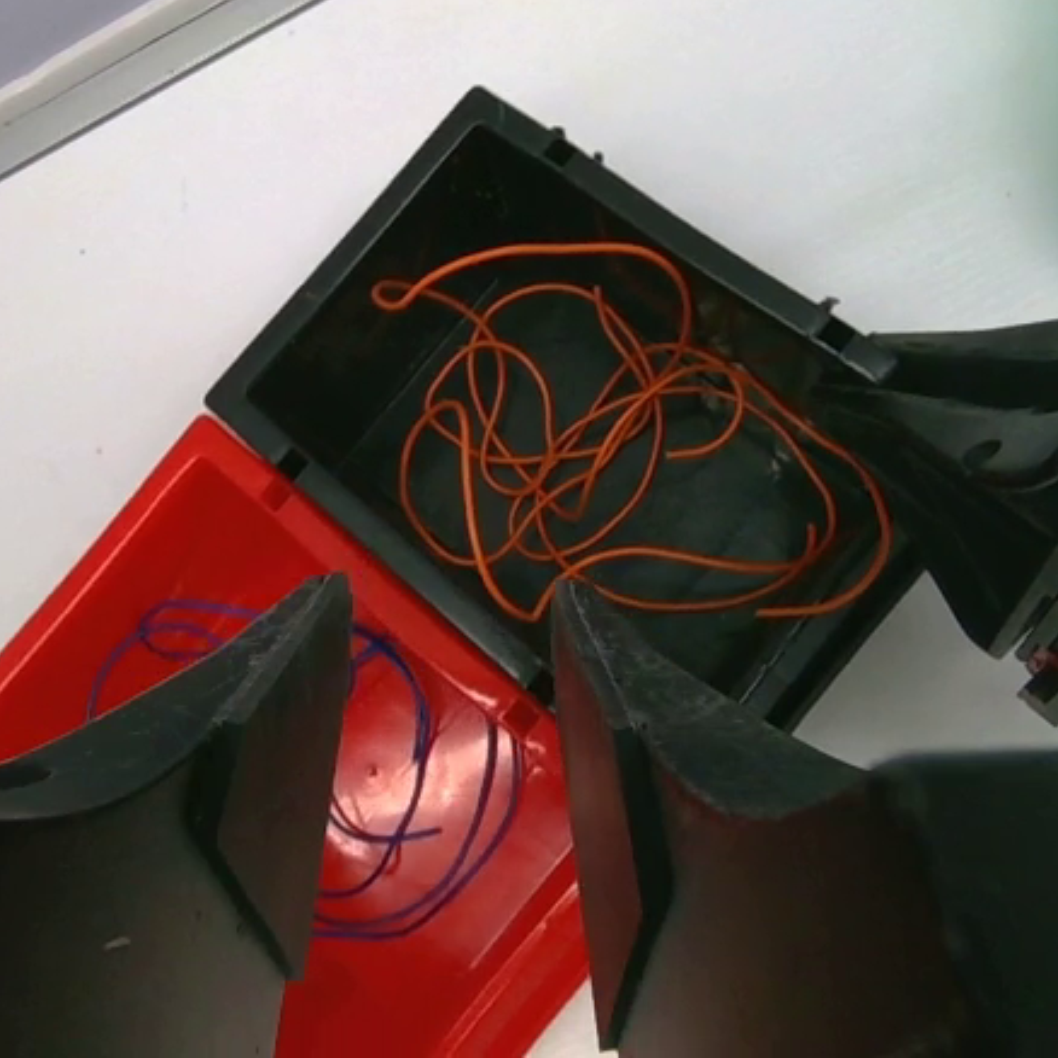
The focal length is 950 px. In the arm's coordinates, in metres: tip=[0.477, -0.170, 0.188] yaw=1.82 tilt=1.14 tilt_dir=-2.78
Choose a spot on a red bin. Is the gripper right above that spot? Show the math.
Red bin: pixel (167, 588)
Going straight down, the gripper lands at: (590, 655)
Offset right in the picture ≈ -0.121 m
Offset up in the picture ≈ 0.019 m
Picture right, in the arm's axes = (cos(yaw), sin(yaw)) = (cos(1.82), sin(1.82)) = (-0.247, 0.969)
Picture up, in the arm's axes = (-sin(yaw), cos(yaw)) = (-0.969, -0.247)
Move = offset right × picture right + offset up × picture up = -0.121 × (-0.247, 0.969) + 0.019 × (-0.969, -0.247) = (0.011, -0.122) m
Goal = tip + move = (0.477, -0.170) + (0.011, -0.122) = (0.488, -0.292) m
Distance to move = √(0.011² + (-0.122)²) = 0.122 m
Lined up (within 0.02 m)? 0.122 ≥ 0.02, so no
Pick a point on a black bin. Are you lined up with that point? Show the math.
Black bin: pixel (339, 312)
Going straight down, the gripper lands at: (590, 655)
Offset right in the picture ≈ -0.057 m
Offset up in the picture ≈ 0.093 m
Picture right, in the arm's axes = (cos(yaw), sin(yaw)) = (cos(1.82), sin(1.82)) = (-0.247, 0.969)
Picture up, in the arm's axes = (-sin(yaw), cos(yaw)) = (-0.969, -0.247)
Move = offset right × picture right + offset up × picture up = -0.057 × (-0.247, 0.969) + 0.093 × (-0.969, -0.247) = (-0.076, -0.078) m
Goal = tip + move = (0.477, -0.170) + (-0.076, -0.078) = (0.401, -0.248) m
Distance to move = √((-0.076)² + (-0.078)²) = 0.109 m
Lined up (within 0.02 m)? 0.109 ≥ 0.02, so no
